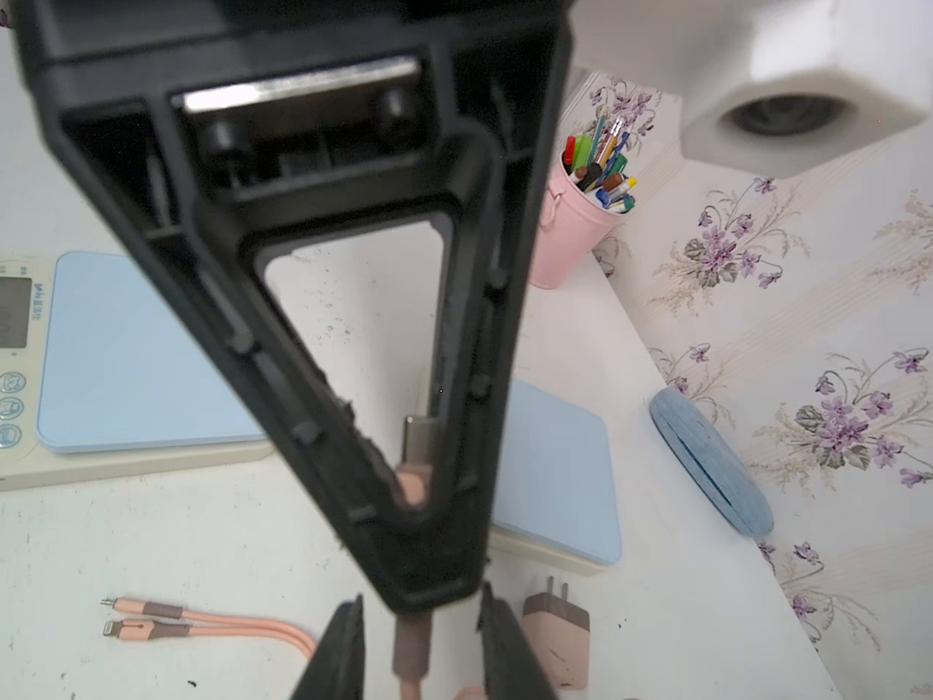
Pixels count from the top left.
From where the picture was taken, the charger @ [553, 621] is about 33.2cm away.
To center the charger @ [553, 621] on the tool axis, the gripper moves 8.9cm right and 21.4cm down.
